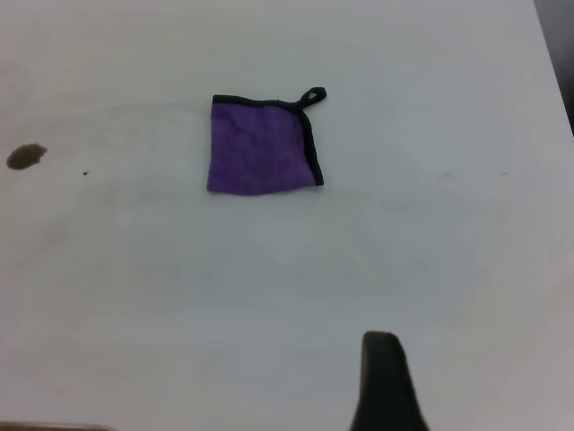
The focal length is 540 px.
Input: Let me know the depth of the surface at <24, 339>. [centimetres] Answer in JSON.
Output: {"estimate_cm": 47.7}
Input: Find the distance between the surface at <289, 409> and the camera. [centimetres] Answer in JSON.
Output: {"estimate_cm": 45.2}
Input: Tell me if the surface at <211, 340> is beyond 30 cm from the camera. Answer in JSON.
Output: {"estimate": true}
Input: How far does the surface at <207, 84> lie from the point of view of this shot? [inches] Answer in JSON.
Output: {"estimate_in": 24.4}
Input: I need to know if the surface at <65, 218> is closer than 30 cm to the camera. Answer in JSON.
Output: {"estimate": false}
